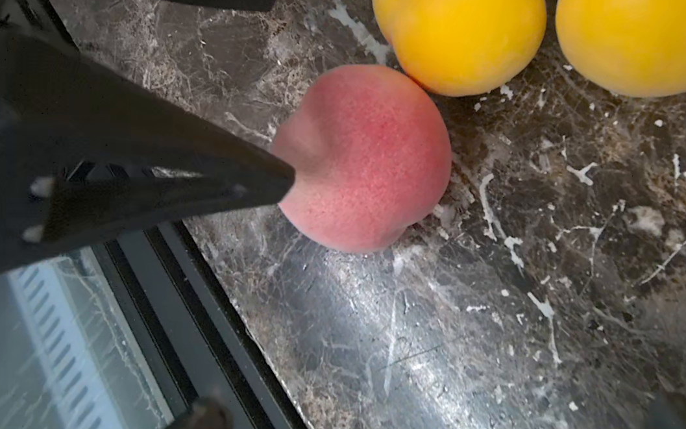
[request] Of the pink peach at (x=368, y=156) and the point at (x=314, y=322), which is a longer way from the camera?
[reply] point at (x=314, y=322)
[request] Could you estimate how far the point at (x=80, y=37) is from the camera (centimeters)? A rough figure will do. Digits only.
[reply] 41
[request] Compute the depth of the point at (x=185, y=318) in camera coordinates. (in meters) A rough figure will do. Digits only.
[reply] 0.30
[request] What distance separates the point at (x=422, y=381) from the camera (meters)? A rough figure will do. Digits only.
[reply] 0.22
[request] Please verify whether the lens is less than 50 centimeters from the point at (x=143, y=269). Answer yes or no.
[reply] yes
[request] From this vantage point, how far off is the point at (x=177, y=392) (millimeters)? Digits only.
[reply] 295
